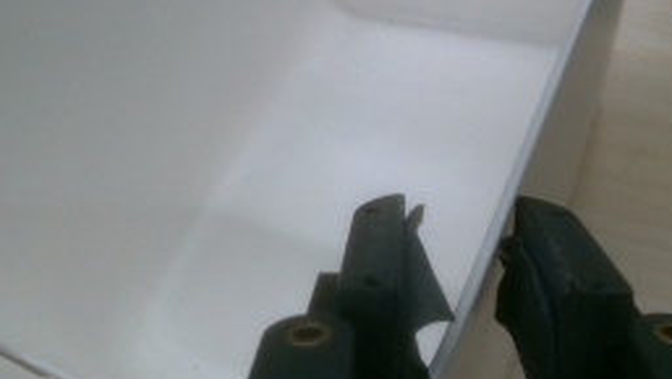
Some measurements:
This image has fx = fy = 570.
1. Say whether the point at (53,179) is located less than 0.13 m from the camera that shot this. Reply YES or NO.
NO
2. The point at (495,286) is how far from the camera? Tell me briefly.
It's about 0.097 m away.
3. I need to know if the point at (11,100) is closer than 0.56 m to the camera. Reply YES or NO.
YES
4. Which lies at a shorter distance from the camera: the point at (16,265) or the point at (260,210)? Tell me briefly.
The point at (16,265) sits closer.
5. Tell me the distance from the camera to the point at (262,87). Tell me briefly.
About 0.311 m from the camera.
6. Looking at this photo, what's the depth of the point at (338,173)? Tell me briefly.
I'd say 0.279 m.
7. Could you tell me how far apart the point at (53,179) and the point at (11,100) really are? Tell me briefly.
0.034 m
